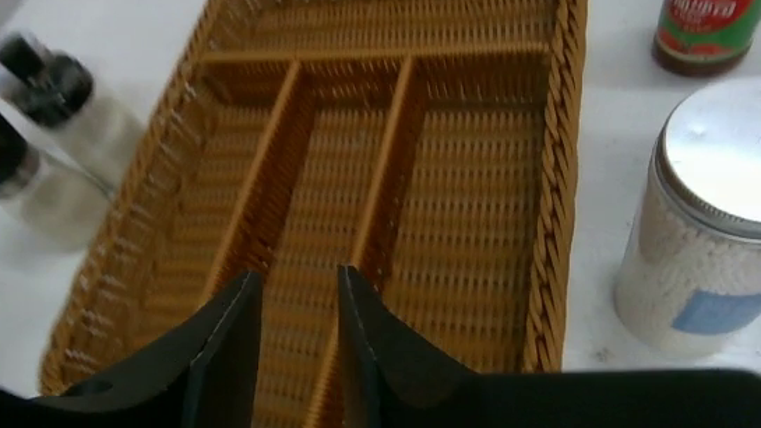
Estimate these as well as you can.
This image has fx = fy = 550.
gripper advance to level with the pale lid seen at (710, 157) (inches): 1.7
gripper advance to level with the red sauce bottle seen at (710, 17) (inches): 7.8
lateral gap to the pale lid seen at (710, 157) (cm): 13.1 right
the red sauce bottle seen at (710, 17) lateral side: right
